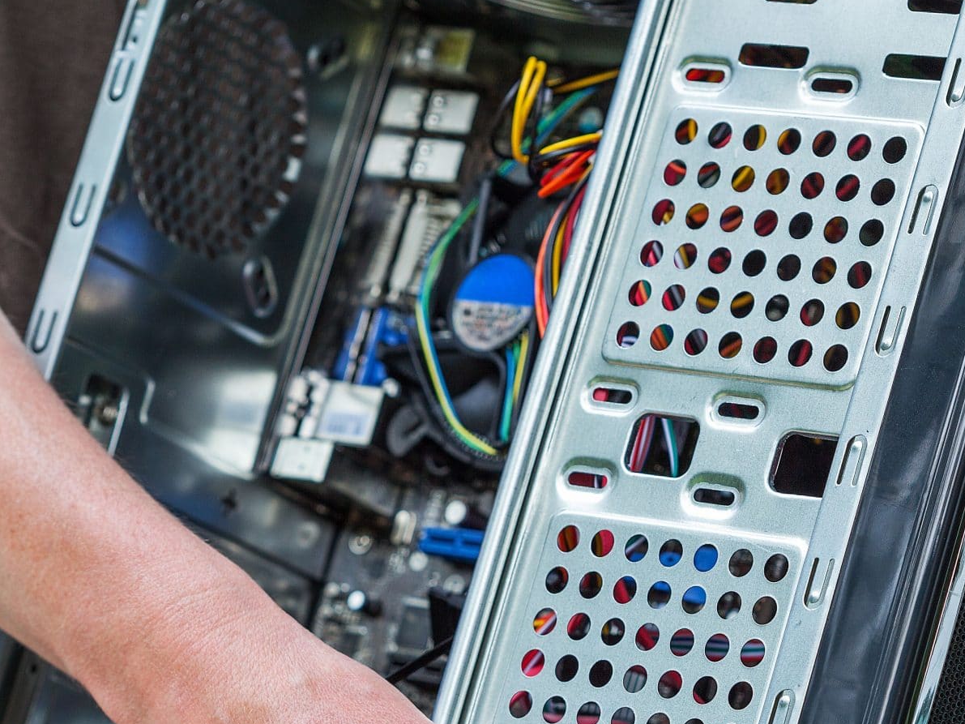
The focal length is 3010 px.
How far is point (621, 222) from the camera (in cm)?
81.7
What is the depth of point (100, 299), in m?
0.94
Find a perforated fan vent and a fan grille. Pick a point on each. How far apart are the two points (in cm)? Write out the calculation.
Perforated fan vent: at (766, 246), depth ~ 79.4 cm
Fan grille: at (219, 126), depth ~ 99.5 cm
Gap in the image plane ~ 18.1 cm
Depth gap = 99.5 - 79.4 = 20.1 cm
Distance = sqrt(gap in the image plane**2 + depth gap**2) = sqrt(18.1**2 + 20.1**2) = 27.0 cm
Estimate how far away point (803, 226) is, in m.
0.80
